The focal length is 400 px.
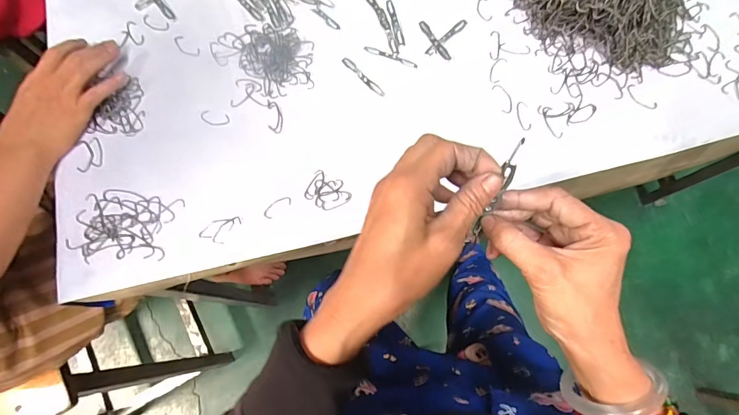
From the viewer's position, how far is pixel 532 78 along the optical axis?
47.9 centimetres

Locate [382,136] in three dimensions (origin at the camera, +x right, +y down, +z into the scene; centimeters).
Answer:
(1.5, -8.1, 45.8)

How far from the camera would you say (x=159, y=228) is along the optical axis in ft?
1.438

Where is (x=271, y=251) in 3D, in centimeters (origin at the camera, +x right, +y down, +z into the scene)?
(-10.7, 4.8, 44.0)

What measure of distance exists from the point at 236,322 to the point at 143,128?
31.83 inches

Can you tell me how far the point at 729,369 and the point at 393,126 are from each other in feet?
4.186

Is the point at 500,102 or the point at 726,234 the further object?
the point at 726,234

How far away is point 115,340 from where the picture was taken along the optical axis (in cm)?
115.3

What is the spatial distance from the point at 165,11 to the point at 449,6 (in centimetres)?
36.0

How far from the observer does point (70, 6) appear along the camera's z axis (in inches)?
20.49

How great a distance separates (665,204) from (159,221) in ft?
4.490

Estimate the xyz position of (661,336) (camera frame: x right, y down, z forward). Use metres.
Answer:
(0.866, 0.382, 1.201)

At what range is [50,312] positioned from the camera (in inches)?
19.21

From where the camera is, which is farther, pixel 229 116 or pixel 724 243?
pixel 724 243

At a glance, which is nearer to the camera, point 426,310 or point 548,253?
point 548,253

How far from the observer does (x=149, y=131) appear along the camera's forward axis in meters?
0.475

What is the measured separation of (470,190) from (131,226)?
1.231 ft

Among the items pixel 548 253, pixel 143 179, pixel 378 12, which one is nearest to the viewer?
pixel 548 253

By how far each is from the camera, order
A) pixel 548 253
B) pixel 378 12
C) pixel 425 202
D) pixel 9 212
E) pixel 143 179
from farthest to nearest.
pixel 378 12 → pixel 143 179 → pixel 9 212 → pixel 548 253 → pixel 425 202

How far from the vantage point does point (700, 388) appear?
1.081m

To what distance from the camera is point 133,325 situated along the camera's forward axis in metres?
1.164

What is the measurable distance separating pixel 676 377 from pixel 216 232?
1.313m

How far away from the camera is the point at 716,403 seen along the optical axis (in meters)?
1.052
